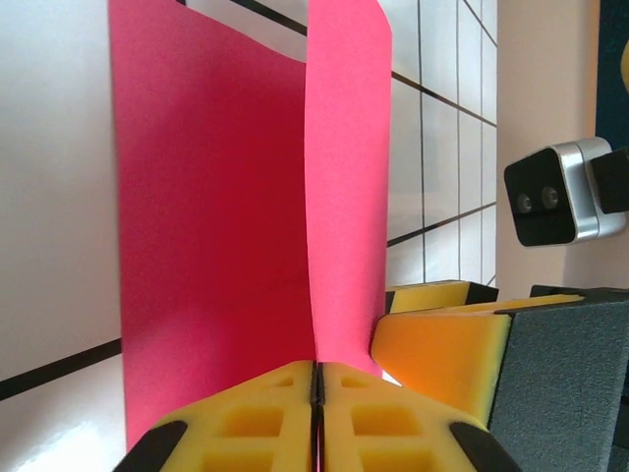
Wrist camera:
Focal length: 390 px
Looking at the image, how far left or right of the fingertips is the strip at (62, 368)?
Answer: left by 58 millimetres
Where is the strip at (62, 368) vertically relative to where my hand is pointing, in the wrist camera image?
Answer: up by 7 millimetres
